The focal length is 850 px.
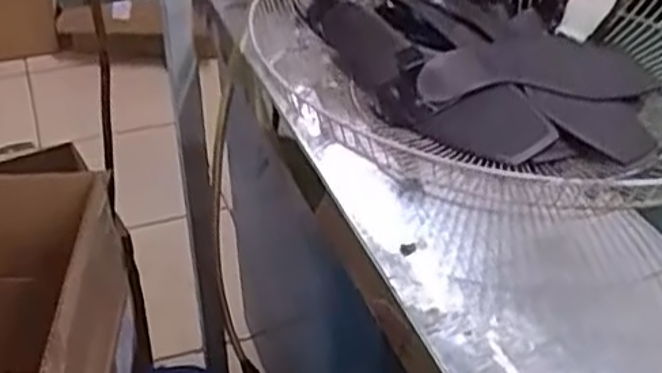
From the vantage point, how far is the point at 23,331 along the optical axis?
3.163ft

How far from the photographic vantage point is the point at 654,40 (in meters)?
0.763

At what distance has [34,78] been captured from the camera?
7.259 ft

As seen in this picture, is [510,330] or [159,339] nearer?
[510,330]

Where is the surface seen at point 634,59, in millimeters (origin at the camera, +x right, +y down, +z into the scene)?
(267, -112, 762)

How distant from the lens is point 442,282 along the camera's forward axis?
0.545 metres

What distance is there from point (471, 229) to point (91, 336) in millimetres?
358

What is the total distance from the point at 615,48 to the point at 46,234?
577mm

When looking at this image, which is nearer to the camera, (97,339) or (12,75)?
(97,339)

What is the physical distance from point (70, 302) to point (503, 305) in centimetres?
37.0

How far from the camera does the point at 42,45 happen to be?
202.8 cm

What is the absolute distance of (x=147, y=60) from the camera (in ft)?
6.656

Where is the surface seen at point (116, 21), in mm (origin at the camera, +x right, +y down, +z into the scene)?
(-499, -384, 1949)

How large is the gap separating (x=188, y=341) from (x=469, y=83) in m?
0.923

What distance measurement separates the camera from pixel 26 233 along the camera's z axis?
0.853 m

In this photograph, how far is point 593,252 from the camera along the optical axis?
0.588 metres

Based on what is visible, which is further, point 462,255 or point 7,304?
point 7,304

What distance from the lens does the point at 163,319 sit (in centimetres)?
144.6

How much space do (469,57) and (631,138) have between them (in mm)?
139

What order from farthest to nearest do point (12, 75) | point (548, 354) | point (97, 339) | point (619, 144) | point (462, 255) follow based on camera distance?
point (12, 75) → point (97, 339) → point (619, 144) → point (462, 255) → point (548, 354)

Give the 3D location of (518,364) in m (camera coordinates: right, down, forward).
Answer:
(0.108, 0.103, 0.496)

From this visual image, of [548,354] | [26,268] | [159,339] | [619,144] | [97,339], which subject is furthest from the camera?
[159,339]

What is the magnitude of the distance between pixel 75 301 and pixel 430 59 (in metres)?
0.359
